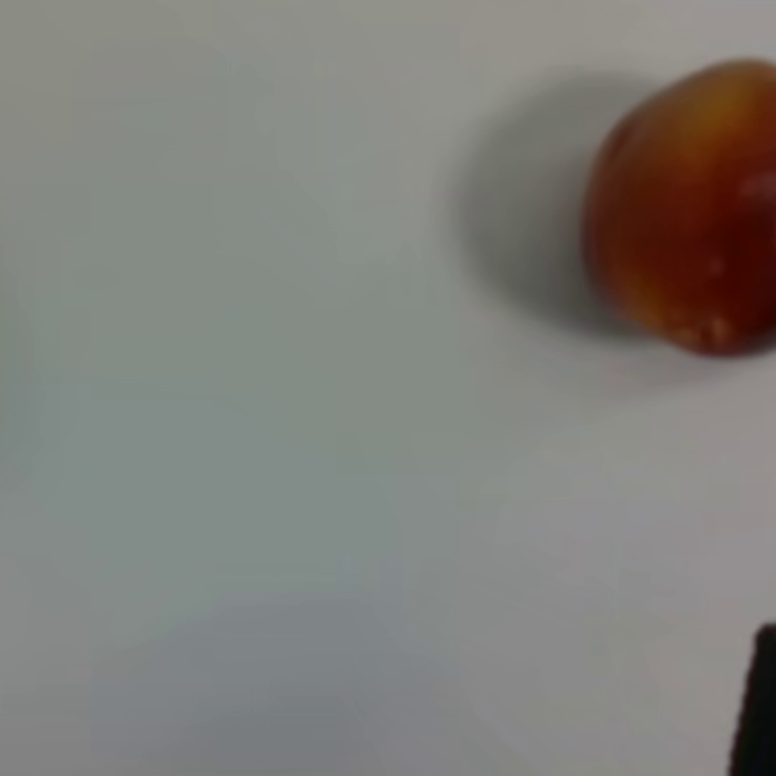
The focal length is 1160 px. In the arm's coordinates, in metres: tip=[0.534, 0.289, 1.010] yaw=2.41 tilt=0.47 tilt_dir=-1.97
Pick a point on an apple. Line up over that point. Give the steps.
Apple: pixel (707, 197)
Spot straight below the gripper: (363, 530)
Error right in the picture ≈ 0.087 m
Error up in the picture ≈ 0.086 m
Picture right, in the arm's axes = (cos(yaw), sin(yaw)) = (cos(2.41), sin(2.41)) = (-0.744, 0.668)
Picture up, in the arm's axes = (-sin(yaw), cos(yaw)) = (-0.668, -0.744)
Move = error right · picture right + error up · picture up = 0.087 · (-0.744, 0.668) + 0.086 · (-0.668, -0.744) = (-0.122, -0.006) m
New position = tip + move = (0.534, 0.289) + (-0.122, -0.006) = (0.412, 0.283) m
Length of the move = √((-0.122)² + (-0.006)²) = 0.122 m
Lined up before the move (within 0.02 m)? 0.122 ≥ 0.02, so no
